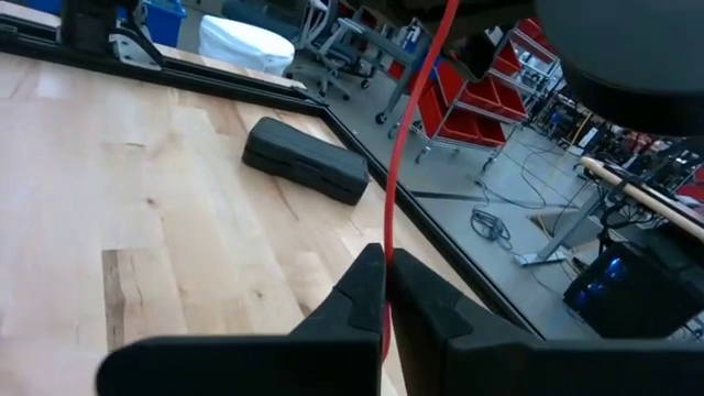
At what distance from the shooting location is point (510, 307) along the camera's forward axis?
0.39 metres

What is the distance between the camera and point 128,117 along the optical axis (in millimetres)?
407

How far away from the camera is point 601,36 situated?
85mm

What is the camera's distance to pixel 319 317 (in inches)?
2.52

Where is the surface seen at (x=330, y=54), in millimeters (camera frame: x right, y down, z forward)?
(-230, -1432, 3499)

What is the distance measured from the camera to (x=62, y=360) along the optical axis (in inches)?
7.59

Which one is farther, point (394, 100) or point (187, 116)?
point (394, 100)

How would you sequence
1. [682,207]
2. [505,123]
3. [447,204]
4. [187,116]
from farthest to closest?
[505,123], [447,204], [682,207], [187,116]

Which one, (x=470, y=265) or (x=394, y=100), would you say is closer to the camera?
(x=470, y=265)

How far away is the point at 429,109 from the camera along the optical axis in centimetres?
307.5

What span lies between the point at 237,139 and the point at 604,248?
2.44 metres

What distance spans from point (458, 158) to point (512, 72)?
979mm

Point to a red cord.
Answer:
[399, 140]

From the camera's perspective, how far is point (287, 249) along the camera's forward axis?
344 mm

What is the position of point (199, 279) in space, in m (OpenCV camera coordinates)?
(-0.118, 0.061, 0.272)

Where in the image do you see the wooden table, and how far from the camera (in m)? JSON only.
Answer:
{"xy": [144, 209], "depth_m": 0.306}

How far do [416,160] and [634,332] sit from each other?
1853 millimetres

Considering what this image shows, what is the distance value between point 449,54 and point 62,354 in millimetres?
278

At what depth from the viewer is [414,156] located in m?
3.10
